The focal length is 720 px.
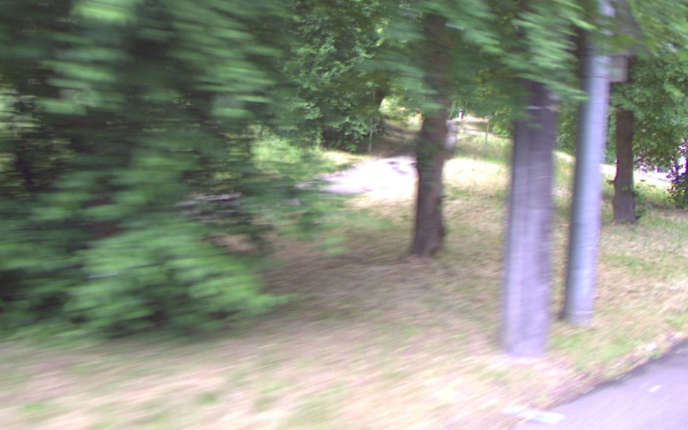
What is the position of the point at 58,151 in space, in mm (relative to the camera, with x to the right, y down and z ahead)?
(-2396, -515, 5725)

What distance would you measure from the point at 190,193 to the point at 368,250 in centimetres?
574

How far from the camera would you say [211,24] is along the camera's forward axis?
453 cm

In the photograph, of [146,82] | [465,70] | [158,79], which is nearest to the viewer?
[146,82]

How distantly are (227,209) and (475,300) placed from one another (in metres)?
3.38

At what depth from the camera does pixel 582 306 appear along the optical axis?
7211 millimetres

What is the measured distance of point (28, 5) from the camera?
355cm

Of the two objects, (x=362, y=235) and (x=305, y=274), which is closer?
(x=305, y=274)

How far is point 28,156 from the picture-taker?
5.97 metres

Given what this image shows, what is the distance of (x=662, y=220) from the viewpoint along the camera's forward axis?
66.9ft

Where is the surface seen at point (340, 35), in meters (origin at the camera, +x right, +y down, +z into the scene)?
(-0.04, -1.41, 5.92)

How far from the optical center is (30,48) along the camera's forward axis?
153 inches

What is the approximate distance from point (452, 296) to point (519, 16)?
4.13 m

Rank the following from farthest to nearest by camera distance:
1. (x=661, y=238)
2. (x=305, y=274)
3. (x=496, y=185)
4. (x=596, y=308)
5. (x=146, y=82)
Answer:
(x=496, y=185) > (x=661, y=238) > (x=305, y=274) > (x=596, y=308) > (x=146, y=82)

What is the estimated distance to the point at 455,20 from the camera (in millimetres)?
4461

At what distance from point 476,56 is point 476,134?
4.52 meters

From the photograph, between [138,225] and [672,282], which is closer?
[138,225]

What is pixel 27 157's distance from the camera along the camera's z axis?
229 inches

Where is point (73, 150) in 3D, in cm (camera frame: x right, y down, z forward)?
(-177, -40, 447)

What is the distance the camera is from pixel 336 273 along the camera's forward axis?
874cm

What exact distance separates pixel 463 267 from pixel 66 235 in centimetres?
558

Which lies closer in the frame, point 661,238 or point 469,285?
point 469,285

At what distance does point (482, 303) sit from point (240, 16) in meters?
4.39
